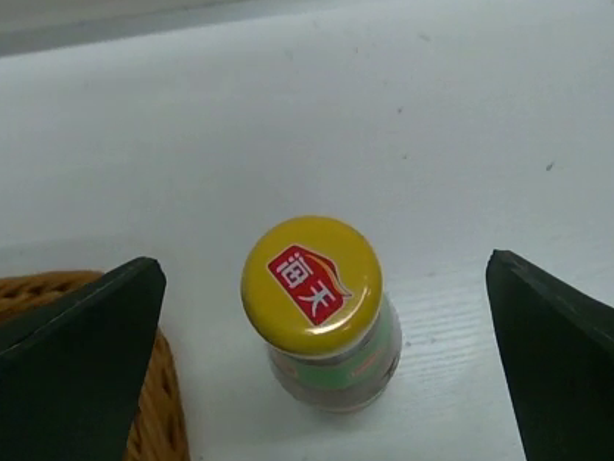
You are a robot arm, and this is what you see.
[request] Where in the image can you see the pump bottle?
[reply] I don't see the pump bottle anywhere in the frame.
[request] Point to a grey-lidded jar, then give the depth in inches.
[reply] I can't spot any grey-lidded jar.
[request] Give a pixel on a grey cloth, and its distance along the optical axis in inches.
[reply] This image doesn't seem to have a grey cloth in it.
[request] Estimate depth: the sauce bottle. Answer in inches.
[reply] 5.2 in
